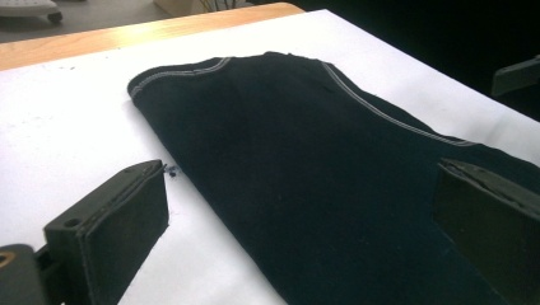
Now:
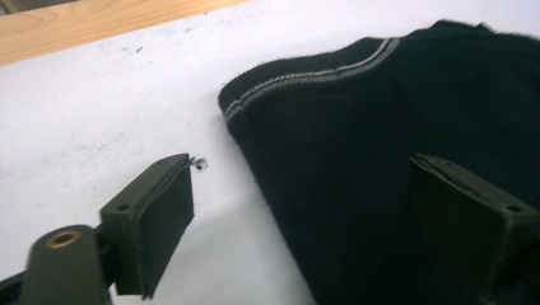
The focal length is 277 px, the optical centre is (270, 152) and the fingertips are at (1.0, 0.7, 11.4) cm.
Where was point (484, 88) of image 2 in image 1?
[275, 79]
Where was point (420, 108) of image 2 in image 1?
[240, 88]
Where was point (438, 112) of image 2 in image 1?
[249, 90]
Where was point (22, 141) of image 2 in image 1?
out of view
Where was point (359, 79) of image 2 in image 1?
[207, 75]
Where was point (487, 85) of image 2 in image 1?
[276, 78]
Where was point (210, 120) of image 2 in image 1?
[123, 102]
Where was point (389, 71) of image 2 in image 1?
[224, 72]
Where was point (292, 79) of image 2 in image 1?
[167, 74]
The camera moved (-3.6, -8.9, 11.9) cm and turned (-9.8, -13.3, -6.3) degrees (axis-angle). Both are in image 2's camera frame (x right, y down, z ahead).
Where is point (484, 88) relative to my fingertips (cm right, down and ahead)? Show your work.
In image 1: (275, 79)
Lens distortion: small
Without the rotation = (275, 79) rotated by (9.8, 13.3, 6.3) degrees = (355, 26)
Parallax in x = 355 - 484 = -129 px
Pixels from centre = 355 - 270 = 85 px
Depth = (focal length × move right - pixels from centre × move ahead) / parallax = (277 × (-3.6) - 85 × 11.9) / (-129) = (-997.2 - 1011.5) / (-129) = -2008.7 / (-129) = 15.6 cm
Right of the camera ≈ 12.2 cm
Down from the camera ≈ -3.7 cm
From the fingertips = (right, down, depth) - fingertips = (12.2, -3.7, 15.6) - (1.0, 0.7, 11.4) = (11.2, -4.4, 4.2) cm
Would closing now pinch that exact spot? no
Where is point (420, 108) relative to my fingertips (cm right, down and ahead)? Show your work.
In image 1: (240, 88)
Lens distortion: small
Without the rotation = (240, 88) rotated by (9.8, 13.3, 6.3) degrees = (315, 35)
Parallax in x = 315 - 420 = -105 px
Pixels from centre = 315 - 270 = 45 px
Depth = (focal length × move right - pixels from centre × move ahead) / parallax = (277 × (-3.6) - 45 × 11.9) / (-105) = (-997.2 - 535.5) / (-105) = -1532.7 / (-105) = 14.6 cm
Right of the camera = (x - centre x) × depth / focal length = (420 - 270) × 14.6 / 277 = 7.9 cm
Down from the camera = (y - centre y) × depth / focal length = (108 - 152) × 14.6 / 277 = -2.3 cm
From the fingertips = (right, down, depth) - fingertips = (7.9, -2.3, 14.6) - (1.0, 0.7, 11.4) = (6.9, -3.0, 3.2) cm
Would closing now pinch that exact spot? no
